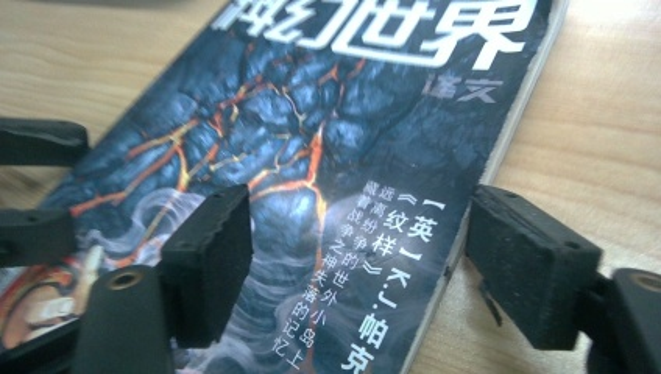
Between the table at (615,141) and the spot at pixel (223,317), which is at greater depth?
The table at (615,141)
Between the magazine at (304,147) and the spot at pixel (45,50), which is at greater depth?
The spot at pixel (45,50)
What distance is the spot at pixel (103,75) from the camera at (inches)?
8.9in
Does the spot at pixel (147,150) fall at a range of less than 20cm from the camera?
Yes
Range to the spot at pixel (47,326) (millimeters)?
118mm
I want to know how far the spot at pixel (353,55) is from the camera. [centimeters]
15.7cm
